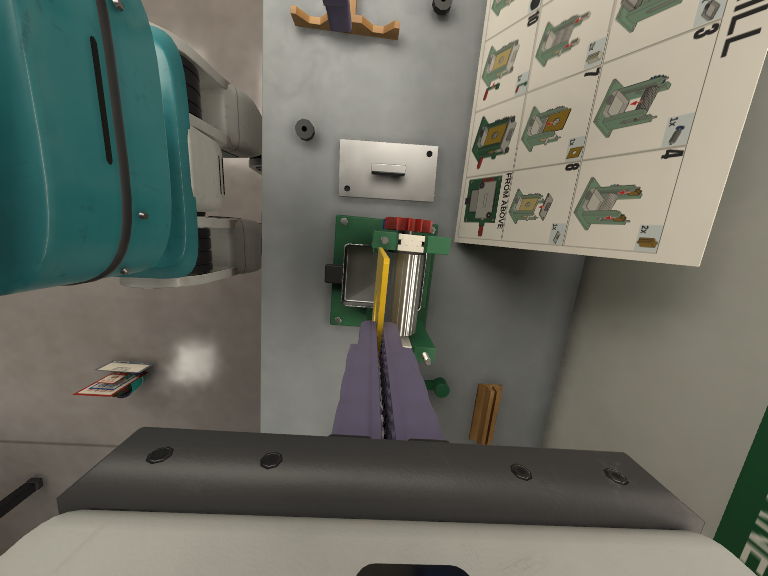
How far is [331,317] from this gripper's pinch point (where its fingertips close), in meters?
0.317

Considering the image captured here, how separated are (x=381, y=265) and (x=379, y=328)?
0.046 meters

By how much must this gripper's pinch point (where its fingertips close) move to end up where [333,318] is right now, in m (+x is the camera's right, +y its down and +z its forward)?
(-0.089, 0.020, 0.303)

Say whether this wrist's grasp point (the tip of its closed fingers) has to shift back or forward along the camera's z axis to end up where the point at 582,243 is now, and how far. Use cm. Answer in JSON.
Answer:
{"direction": "forward", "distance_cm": 12.3}

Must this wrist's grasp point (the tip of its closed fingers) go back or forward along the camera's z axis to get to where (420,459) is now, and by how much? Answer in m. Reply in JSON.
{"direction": "back", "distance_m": 0.138}

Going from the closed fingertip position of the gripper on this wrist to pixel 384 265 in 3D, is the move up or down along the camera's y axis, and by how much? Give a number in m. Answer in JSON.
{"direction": "up", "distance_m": 0.051}

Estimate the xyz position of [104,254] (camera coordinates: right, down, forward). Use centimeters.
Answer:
(-22.2, -2.7, 21.8)

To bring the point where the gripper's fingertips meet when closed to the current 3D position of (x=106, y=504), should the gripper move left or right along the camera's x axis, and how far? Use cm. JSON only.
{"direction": "left", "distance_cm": 4.6}

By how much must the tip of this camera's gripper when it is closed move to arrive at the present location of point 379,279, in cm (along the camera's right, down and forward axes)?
(0.1, -4.3, 0.8)

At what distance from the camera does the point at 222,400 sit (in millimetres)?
1388

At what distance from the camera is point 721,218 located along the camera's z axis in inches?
12.71

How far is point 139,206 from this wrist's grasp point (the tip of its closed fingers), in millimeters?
235

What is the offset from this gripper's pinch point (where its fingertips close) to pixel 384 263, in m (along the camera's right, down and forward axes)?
(0.005, -0.052, -0.028)

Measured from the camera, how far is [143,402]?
4.498 ft

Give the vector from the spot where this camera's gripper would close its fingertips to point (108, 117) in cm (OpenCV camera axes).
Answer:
(-20.1, -16.3, 0.0)

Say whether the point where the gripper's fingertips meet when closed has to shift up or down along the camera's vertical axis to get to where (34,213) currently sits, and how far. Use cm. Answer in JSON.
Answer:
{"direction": "up", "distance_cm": 8.2}

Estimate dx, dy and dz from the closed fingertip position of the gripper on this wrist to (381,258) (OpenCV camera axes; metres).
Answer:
(0.003, -0.059, 0.005)

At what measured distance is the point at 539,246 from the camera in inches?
14.60

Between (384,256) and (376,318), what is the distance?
0.048m

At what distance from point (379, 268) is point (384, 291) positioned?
54 mm
